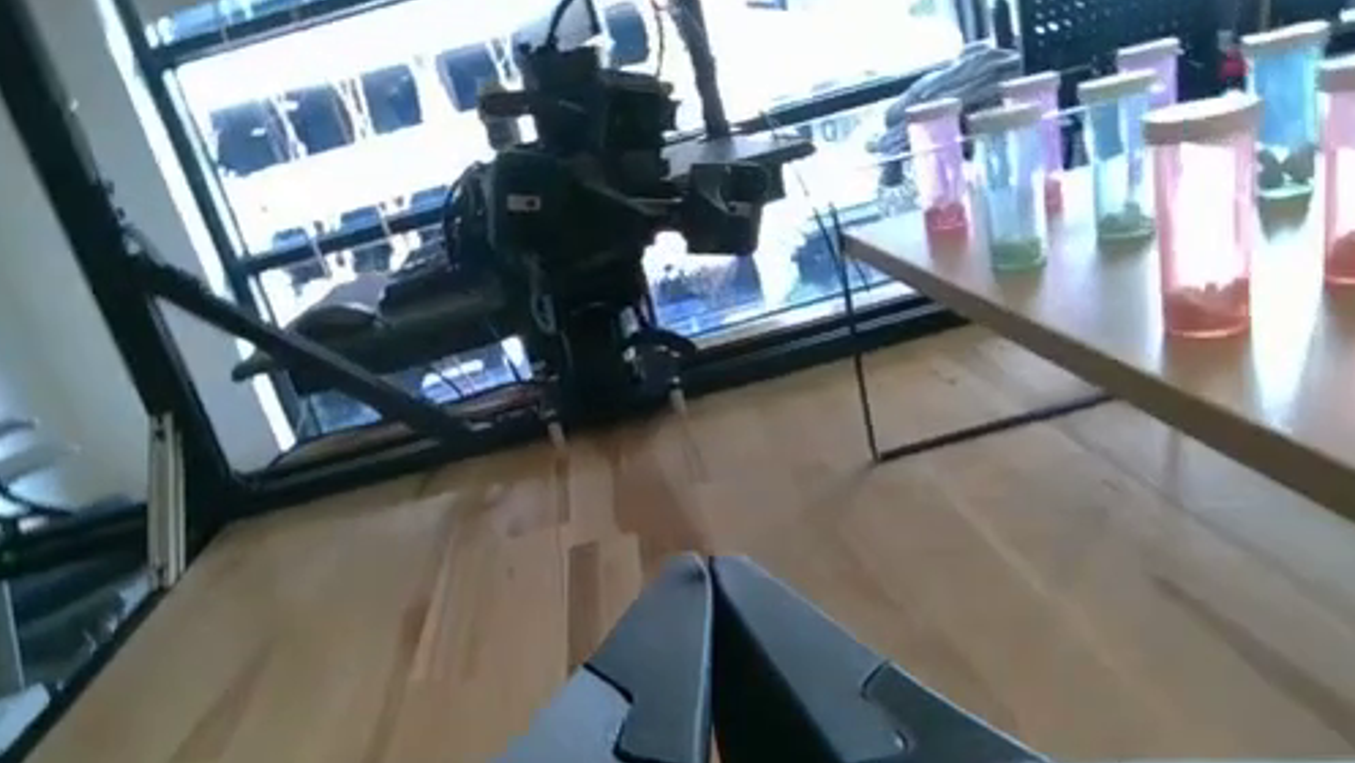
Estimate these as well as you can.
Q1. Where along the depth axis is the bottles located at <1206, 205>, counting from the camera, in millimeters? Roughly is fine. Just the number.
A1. 237

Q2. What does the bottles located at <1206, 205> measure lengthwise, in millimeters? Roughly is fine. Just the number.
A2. 65

